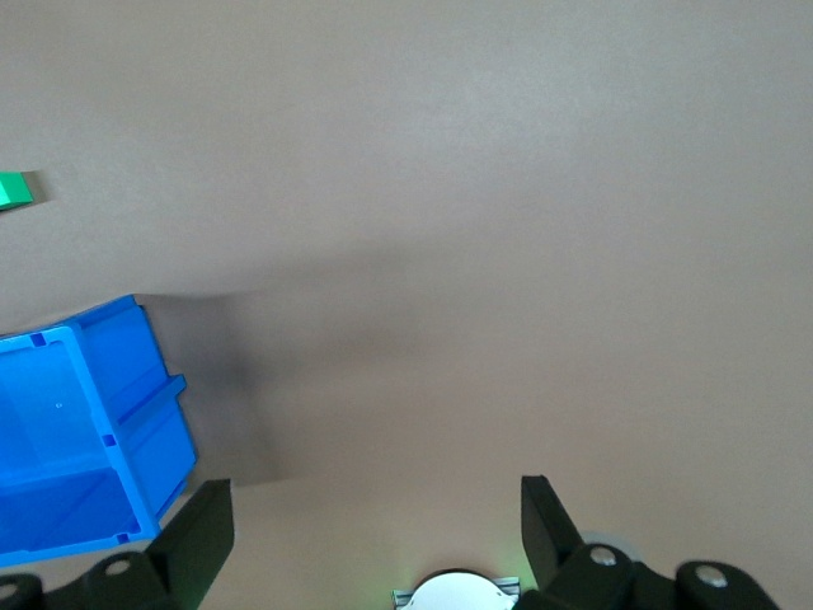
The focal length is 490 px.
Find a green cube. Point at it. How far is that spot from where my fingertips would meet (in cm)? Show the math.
Where the fingertips would meet: at (377, 486), depth ~ 16.4 cm
Green cube: at (15, 193), depth ~ 56.0 cm
Ahead = object depth - fingertip depth = 56.0 - 16.4 = 39.6 cm
Right of the fingertips ~ -44.2 cm
Down from the fingertips ~ -19.0 cm
Distance = sqrt(ahead**2 + right**2 + down**2) = sqrt(39.6**2 + (-44.2)**2 + (-19.0)**2) = 62.3 cm
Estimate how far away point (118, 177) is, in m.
0.574
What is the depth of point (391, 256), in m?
0.584
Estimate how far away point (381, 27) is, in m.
0.516
